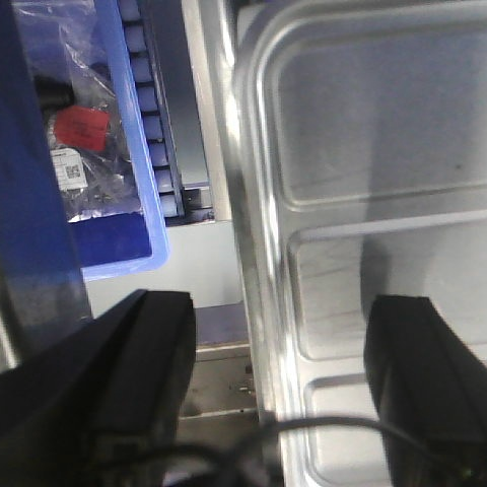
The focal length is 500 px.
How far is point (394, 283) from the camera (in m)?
0.126
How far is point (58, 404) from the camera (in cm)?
7.3
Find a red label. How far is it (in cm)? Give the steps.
Location: (86, 134)
Edges: (77, 146), (85, 108)
Span in pixels = √((85 - 77)² + (146 - 108)²) = 39 px
True span ≈ 5.1 cm
Depth = focal length · true span / span in pixels = 500 · 5.1 / 39 = 65.4 cm
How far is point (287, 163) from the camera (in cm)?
11.5
